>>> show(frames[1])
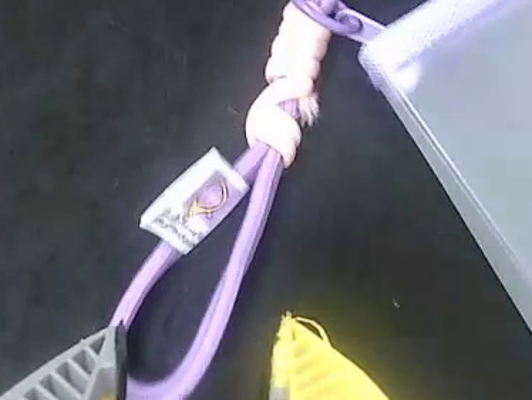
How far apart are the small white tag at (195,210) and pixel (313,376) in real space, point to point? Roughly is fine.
4 inches.

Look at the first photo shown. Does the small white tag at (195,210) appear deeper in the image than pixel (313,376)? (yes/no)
Yes.

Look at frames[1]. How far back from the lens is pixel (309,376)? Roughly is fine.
5 inches.

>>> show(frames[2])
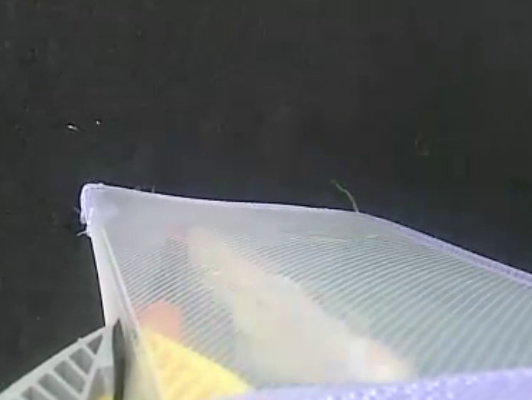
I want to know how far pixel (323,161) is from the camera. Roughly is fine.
11 inches.

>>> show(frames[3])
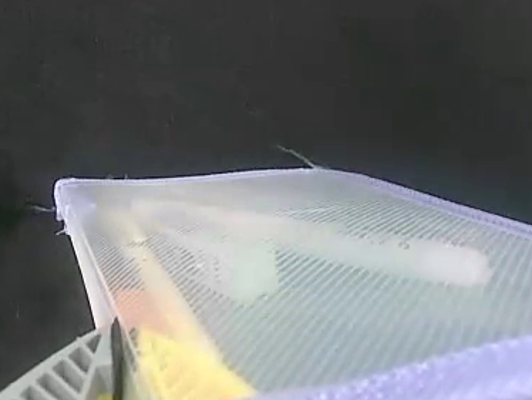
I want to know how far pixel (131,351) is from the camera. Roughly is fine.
5 inches.

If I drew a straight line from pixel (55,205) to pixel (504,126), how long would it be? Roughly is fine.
9 inches.

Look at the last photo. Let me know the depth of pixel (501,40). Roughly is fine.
13 inches.

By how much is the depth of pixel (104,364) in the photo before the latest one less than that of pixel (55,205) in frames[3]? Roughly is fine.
6 inches.

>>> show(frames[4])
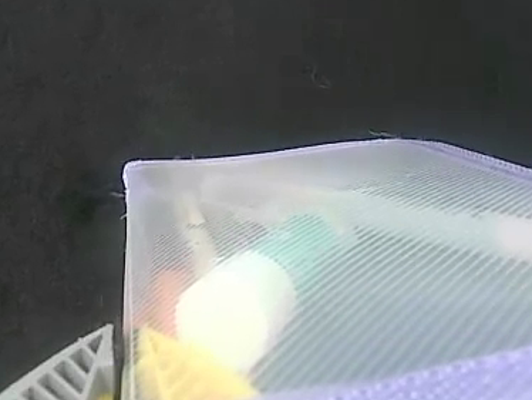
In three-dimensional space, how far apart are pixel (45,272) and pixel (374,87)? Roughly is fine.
6 inches.

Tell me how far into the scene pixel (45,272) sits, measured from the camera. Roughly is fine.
10 inches.

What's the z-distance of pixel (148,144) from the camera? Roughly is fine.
10 inches.

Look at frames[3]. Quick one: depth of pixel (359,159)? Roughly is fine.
12 inches.

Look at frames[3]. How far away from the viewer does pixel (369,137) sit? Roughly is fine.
12 inches.

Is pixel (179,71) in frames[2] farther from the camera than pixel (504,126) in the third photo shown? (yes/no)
No.

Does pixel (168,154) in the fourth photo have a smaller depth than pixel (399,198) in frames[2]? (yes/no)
Yes.

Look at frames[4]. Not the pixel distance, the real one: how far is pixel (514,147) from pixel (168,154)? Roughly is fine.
6 inches.

